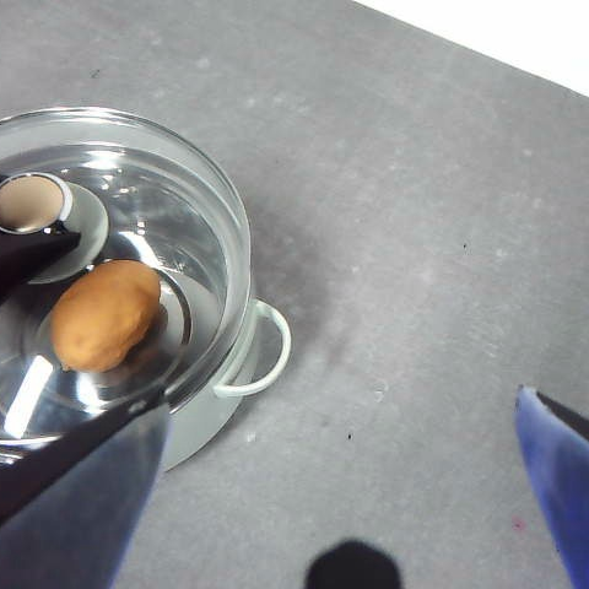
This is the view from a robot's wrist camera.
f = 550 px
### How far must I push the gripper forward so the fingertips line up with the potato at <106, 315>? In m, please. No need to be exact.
Approx. 0.25 m.

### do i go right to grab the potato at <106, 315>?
No.

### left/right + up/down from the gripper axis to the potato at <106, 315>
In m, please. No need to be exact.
Left: 0.17 m, down: 0.09 m.

